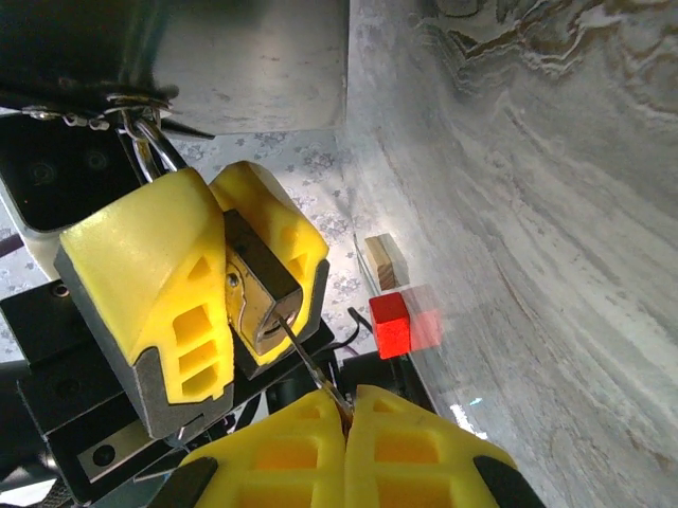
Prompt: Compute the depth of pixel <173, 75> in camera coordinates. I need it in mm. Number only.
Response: 103

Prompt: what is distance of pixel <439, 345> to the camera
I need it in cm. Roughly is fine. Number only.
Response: 27

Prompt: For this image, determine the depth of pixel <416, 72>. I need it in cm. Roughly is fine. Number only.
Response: 18

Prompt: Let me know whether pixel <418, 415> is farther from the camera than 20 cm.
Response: No

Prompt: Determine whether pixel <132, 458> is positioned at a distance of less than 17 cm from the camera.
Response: Yes

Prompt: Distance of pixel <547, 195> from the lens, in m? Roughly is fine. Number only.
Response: 0.11

